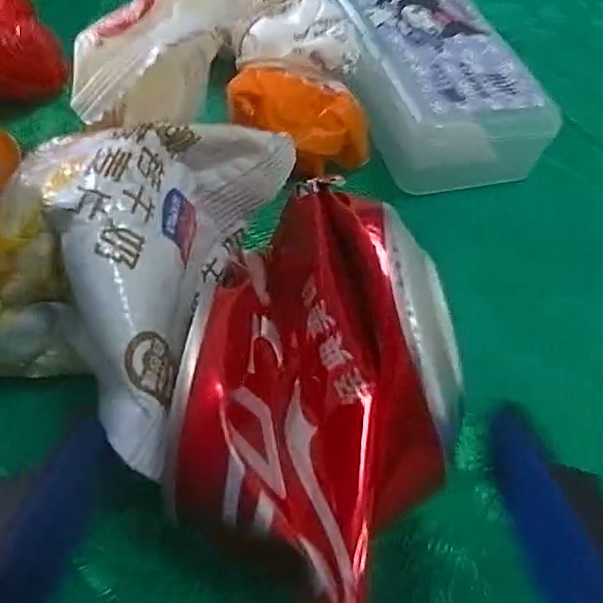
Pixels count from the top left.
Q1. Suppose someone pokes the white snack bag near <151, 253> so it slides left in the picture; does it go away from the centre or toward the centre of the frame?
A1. away from the centre

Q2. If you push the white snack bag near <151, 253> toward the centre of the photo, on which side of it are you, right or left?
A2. left

